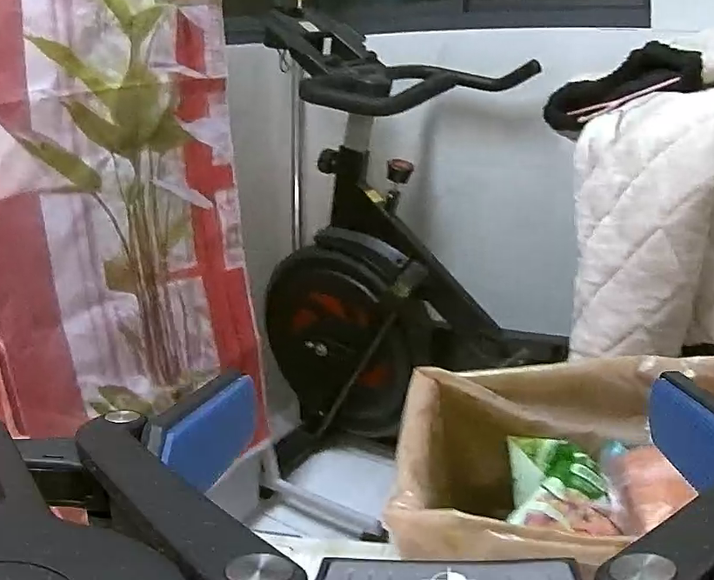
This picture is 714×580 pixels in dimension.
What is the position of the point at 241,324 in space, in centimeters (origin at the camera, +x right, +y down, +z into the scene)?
(-22.5, 6.9, 125.3)

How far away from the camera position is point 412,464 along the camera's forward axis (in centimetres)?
37.7

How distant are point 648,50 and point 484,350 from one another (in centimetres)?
64.6

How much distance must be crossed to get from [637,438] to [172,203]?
85.8 centimetres

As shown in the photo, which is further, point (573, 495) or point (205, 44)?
point (205, 44)

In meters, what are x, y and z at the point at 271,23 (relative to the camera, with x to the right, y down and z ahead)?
(-0.190, -0.544, 1.267)

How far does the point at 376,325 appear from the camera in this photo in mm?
1406

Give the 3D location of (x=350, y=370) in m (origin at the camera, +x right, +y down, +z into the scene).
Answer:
(-0.018, 0.187, 1.502)

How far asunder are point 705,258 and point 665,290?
81 millimetres

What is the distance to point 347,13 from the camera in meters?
1.733

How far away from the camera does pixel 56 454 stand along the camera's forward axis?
0.092 metres

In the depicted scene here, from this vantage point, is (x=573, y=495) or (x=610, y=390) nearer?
(x=573, y=495)

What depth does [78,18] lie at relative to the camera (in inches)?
33.87

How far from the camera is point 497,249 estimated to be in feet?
5.047

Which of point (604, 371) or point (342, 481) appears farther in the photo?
point (342, 481)

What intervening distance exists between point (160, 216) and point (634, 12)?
105.1cm

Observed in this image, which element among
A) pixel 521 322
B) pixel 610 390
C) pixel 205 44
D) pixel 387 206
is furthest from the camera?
pixel 521 322

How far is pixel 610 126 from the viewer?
0.938 m

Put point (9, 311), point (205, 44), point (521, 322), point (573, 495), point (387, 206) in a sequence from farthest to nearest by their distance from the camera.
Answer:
point (521, 322) > point (387, 206) > point (205, 44) > point (9, 311) > point (573, 495)

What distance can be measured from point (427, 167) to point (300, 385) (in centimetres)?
63.7

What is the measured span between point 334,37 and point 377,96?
40.6cm

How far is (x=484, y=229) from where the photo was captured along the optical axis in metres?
1.549

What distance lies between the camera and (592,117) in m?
1.004
